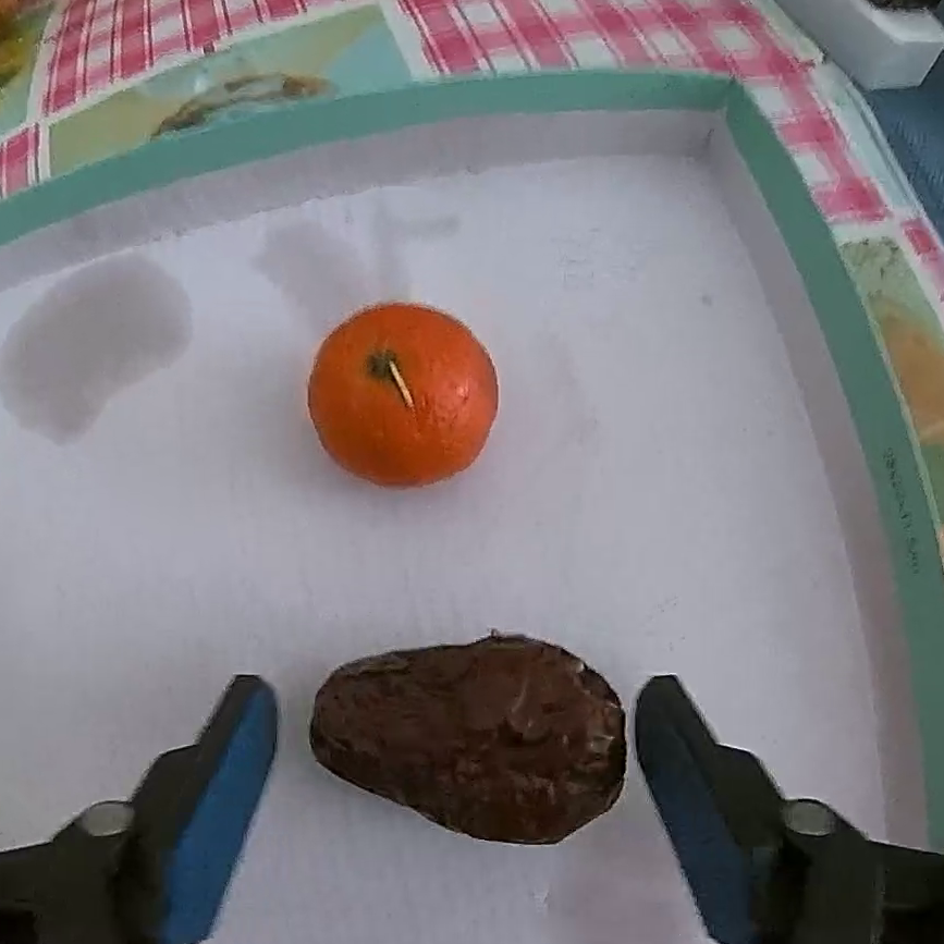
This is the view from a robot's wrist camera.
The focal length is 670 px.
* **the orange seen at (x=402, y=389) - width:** 35 millimeters.
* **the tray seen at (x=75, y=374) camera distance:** 150 millimeters.
